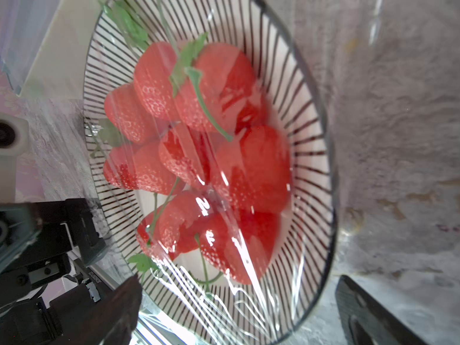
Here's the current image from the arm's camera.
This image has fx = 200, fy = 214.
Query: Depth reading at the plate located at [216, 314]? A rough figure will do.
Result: Somewhere near 0.13 m.
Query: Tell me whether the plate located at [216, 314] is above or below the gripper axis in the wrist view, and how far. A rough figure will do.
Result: Nudge it 0.05 m down.
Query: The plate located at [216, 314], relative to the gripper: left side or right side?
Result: Left, no doubt.
